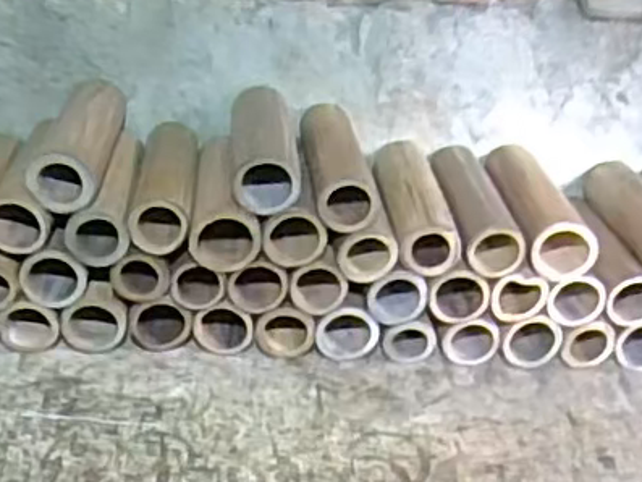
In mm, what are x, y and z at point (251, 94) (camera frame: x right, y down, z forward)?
(-68, -144, 889)

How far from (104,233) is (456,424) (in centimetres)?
34.3

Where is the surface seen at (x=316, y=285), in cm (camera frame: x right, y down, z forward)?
(-0.5, 4.2, 86.0)

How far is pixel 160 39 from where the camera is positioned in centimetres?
86.5

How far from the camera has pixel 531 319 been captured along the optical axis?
837 millimetres

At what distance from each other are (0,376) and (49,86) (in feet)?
0.938

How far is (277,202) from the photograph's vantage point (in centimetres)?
78.0

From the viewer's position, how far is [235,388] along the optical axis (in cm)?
79.3

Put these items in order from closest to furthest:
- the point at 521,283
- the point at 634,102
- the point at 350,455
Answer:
the point at 350,455 → the point at 521,283 → the point at 634,102

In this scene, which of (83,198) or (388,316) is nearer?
(83,198)

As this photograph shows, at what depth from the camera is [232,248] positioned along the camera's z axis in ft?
2.616

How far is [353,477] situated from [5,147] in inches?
17.62

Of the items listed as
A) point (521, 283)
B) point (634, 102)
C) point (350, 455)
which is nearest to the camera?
point (350, 455)

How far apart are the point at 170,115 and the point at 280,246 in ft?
0.655

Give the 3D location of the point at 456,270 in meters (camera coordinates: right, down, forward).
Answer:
(0.119, 0.026, 0.798)

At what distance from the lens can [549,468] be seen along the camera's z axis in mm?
742

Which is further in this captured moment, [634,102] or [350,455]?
[634,102]

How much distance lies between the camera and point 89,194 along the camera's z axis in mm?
746

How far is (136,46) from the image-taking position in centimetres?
86.6

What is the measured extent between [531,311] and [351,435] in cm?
20.7

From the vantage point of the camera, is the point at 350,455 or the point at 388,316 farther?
the point at 388,316

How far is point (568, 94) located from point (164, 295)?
45.2 centimetres

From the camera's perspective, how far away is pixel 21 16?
858mm
